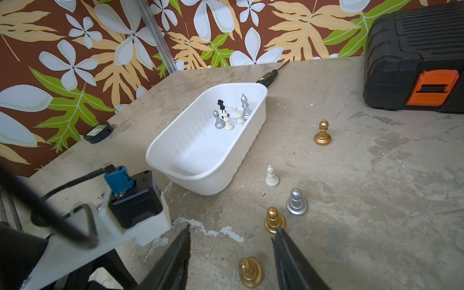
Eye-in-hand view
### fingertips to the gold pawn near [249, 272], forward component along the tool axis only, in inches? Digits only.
1.4

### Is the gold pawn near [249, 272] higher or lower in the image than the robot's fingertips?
Lower.

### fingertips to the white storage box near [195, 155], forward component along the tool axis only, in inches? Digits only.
9.1

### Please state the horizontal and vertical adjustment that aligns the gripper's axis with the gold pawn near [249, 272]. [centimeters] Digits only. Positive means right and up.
1.9, -10.1

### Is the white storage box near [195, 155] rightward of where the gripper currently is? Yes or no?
No.

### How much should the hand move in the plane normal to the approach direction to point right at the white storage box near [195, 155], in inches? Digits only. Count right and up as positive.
-3.0, -3.3

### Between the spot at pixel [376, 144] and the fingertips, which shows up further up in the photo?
The spot at pixel [376, 144].

